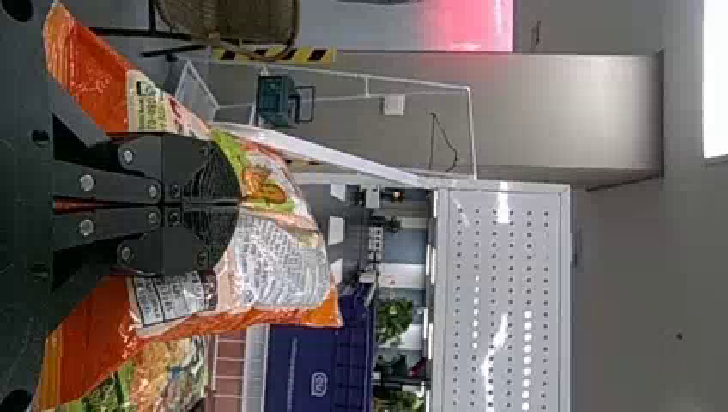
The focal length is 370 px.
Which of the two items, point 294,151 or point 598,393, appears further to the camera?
point 598,393

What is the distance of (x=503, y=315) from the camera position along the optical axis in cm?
52.8

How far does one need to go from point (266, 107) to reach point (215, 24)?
478mm

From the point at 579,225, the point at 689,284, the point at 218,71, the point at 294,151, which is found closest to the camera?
the point at 294,151

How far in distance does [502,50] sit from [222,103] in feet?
5.864

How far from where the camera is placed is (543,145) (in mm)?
2158

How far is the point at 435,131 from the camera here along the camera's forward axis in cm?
220.4

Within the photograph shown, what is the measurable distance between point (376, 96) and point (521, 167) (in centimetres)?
95.0

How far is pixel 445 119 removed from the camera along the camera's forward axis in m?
2.210

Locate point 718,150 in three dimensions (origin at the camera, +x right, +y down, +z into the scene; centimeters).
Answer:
(167.9, -25.8, 174.6)

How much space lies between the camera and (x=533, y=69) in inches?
86.69

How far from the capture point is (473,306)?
53.2cm

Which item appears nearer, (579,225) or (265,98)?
(265,98)

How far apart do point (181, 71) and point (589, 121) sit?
90.97 inches

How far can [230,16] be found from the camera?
1.527m

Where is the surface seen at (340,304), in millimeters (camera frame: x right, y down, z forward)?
(-74, 318, 1182)

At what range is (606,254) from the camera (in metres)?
2.588
